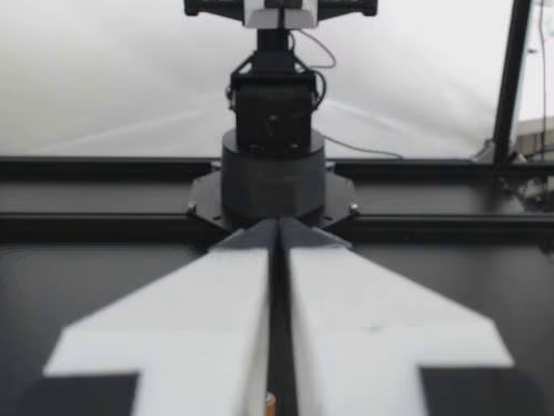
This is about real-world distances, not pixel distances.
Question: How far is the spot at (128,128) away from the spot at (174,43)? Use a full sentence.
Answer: As the crow flies, the spot at (128,128) to the spot at (174,43) is 14 cm.

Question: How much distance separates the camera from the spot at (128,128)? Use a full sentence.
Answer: The estimated depth of the spot at (128,128) from the camera is 99 cm.

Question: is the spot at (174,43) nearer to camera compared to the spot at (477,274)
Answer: nope

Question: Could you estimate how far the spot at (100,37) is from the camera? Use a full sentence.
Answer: From the viewpoint of this photo, the spot at (100,37) is 93 cm away.

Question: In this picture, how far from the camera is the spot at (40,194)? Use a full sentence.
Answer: The distance between the camera and the spot at (40,194) comes out to 89 cm.

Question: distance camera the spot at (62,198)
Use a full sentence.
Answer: Along the camera's viewing axis, the spot at (62,198) is 88 cm out.

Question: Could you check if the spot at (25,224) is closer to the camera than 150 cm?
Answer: yep

